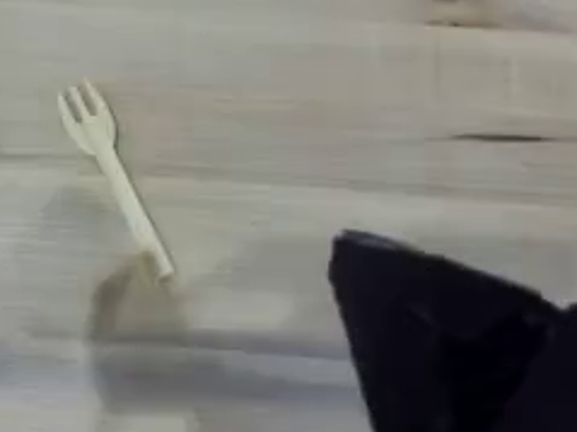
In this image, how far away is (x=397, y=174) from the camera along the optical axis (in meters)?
0.480

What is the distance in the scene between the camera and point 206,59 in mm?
471

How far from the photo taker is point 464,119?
487 millimetres

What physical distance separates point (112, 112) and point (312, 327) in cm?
15.4

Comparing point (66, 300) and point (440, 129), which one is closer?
point (66, 300)

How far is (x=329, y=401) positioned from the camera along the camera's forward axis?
0.468m

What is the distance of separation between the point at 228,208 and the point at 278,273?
0.141ft

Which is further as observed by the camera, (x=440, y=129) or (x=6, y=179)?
(x=440, y=129)

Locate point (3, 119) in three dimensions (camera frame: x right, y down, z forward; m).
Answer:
(-0.152, -0.052, 0.454)

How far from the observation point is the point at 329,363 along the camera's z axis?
0.469 meters

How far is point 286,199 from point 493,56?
0.437 ft

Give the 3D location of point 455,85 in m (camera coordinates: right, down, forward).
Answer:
(0.085, -0.069, 0.487)

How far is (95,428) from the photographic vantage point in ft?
1.479

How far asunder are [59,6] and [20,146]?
0.261ft

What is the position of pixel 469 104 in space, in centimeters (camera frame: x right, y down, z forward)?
(9.3, -5.9, 48.8)

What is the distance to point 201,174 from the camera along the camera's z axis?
46.7cm

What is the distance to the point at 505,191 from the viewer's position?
48.7 cm

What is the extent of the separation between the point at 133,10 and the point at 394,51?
0.141m

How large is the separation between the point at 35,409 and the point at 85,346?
4.2 cm

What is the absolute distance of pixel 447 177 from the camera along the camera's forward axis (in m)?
0.483
